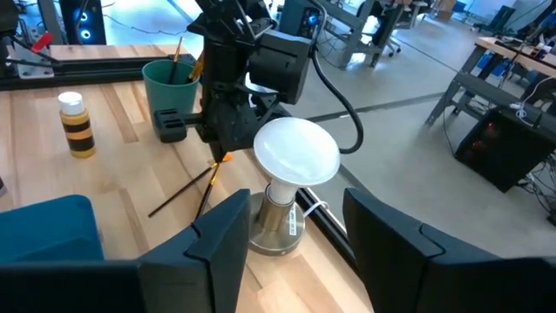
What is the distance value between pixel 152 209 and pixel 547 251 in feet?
7.91

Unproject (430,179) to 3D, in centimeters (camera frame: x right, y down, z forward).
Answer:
(113.1, 16.8, 210.3)

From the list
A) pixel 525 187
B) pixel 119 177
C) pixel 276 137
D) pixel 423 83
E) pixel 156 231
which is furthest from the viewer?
pixel 423 83

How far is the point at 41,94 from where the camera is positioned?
517 mm

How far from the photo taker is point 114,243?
346 millimetres

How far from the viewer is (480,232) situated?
70.62 inches

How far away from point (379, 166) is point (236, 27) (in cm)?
194.9

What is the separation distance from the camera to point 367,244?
0.09 metres

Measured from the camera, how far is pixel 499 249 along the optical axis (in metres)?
1.71

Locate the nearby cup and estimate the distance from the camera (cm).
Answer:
[170,87], 42.5 cm

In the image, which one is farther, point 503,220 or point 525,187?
point 525,187

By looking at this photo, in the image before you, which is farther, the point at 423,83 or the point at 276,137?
the point at 423,83

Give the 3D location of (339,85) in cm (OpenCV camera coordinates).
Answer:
(65.4, -75.2, 301.5)

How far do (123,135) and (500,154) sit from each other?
8.342ft

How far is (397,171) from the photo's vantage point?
2.09 m

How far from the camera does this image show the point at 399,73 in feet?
12.06

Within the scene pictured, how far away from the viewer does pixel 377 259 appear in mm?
81

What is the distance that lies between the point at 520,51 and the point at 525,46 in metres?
0.12
